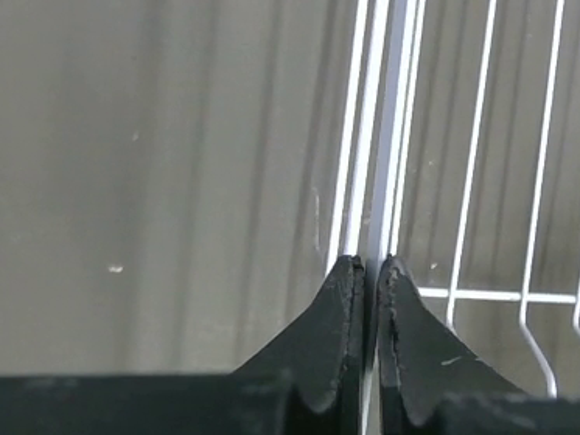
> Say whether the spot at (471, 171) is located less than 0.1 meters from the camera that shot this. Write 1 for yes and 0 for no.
0
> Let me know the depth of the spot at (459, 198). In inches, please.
10.1 inches
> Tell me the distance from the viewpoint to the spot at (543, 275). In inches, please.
10.7 inches
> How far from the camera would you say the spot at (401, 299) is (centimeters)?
11.1 centimeters
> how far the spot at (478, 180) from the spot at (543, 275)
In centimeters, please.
5.8 centimeters
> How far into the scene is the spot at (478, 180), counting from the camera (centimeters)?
25.8 centimeters
